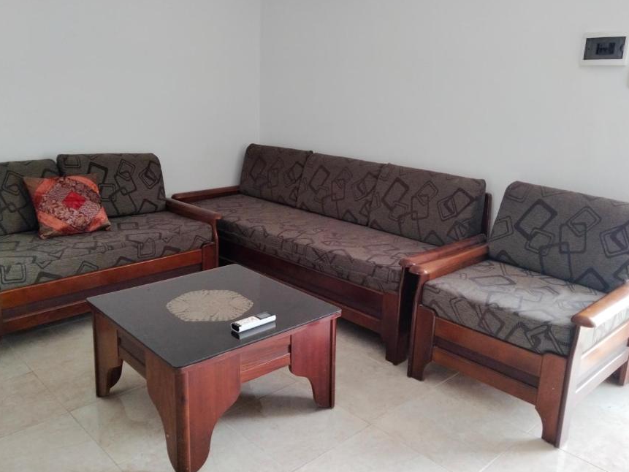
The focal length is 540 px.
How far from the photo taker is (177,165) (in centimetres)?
393

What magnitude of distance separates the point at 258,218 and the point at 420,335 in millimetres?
1437

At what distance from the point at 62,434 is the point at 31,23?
2313 mm

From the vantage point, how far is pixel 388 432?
2162 mm

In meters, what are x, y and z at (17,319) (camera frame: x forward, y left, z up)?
(2.59, 1.43, -0.40)

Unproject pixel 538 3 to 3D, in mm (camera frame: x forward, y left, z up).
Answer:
(2696, -1105, 1152)

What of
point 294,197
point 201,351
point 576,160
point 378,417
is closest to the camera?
point 201,351

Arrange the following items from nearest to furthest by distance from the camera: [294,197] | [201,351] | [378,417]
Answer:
[201,351] → [378,417] → [294,197]

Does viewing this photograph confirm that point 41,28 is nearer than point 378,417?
No

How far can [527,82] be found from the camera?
9.20 ft

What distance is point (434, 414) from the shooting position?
7.55 feet

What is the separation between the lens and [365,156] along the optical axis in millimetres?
3635

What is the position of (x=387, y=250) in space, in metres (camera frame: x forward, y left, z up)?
(2.89, -0.39, -0.07)

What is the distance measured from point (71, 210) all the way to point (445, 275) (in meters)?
2.02

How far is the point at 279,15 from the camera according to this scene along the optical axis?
157 inches

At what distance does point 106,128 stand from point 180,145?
0.56 meters

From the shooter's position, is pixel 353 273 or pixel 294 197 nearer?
pixel 353 273

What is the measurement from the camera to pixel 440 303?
2419 mm

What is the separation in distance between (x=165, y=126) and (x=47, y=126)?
0.81 meters

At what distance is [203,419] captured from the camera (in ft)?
6.04

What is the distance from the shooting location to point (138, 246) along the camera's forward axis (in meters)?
2.98

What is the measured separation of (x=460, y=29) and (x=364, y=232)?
4.13 feet

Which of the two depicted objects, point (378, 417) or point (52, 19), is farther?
point (52, 19)
